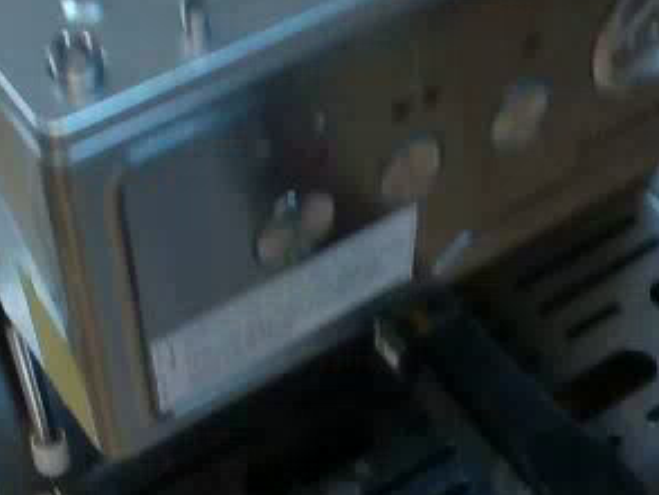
Q: What's the z-distance of the holder at pixel (464,370) from the camera? Answer in a sentence.
A: It's roughly 357 mm from the lens.
Q: What's the z-distance of the spot at (79,491) from the camera? Answer in a sentence.
A: It's roughly 496 mm from the lens.
Q: What's the z-distance of the spot at (284,343) from the camera? Answer in a sentence.
A: It's roughly 318 mm from the lens.
Q: What's the z-distance of the spot at (325,199) from the camera? Answer in a sentence.
A: It's roughly 291 mm from the lens.
Q: What's the z-distance of the spot at (88,55) from the camera? Answer in a sentence.
A: It's roughly 251 mm from the lens.
Q: What's the z-distance of the spot at (25,97) from the camera? Answer in a sentence.
A: It's roughly 245 mm from the lens.
Q: Hey, which is nearer the camera, the spot at (88,446) or the spot at (120,309)? Answer in a sentence.
A: The spot at (120,309) is in front.
Q: Calculate the distance from the holder at pixel (464,370) to the spot at (88,446). Tell me briefly.
A: 189 mm or so.
